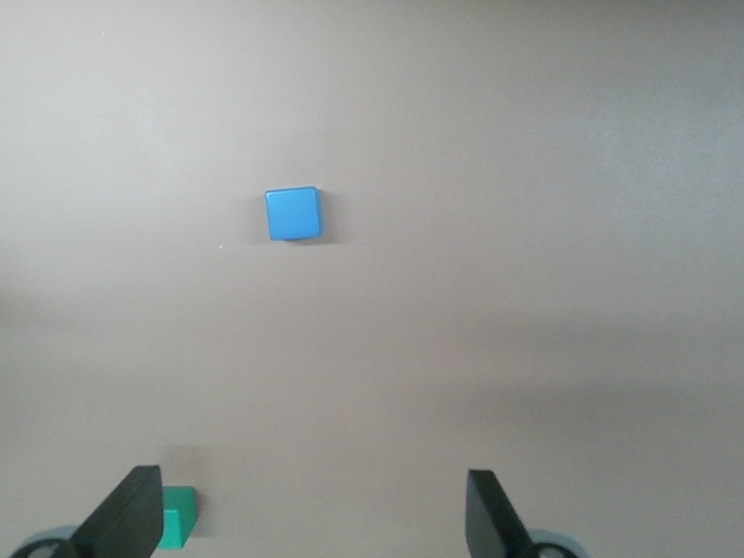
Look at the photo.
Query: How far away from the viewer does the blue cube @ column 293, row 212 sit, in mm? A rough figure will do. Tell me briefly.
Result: 511 millimetres or so.
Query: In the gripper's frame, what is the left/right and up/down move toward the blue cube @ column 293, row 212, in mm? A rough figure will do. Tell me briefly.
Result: 45 millimetres to the left and 99 millimetres up.
